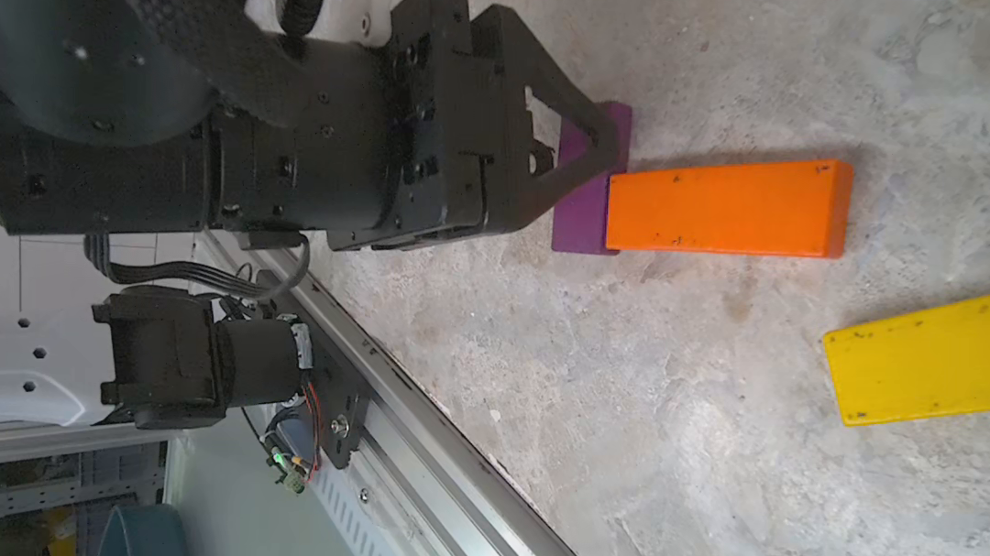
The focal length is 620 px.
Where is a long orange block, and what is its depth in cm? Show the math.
Position in the image: (744, 207)
Edges: (609, 200), (847, 209)
Apparent size = √((847 − 609)² + (209 − 200)²) = 238 px
Actual size ≈ 9.0 cm
Depth = focal length × actual size ÷ apparent size = 620 × 9.0 ÷ 238 = 23.4 cm
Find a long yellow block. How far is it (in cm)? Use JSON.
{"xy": [988, 353], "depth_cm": 16.8}
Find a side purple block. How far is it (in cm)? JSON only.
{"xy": [578, 215], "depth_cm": 27.4}
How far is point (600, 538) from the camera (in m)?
0.29
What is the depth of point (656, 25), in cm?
25.7
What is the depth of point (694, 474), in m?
0.25
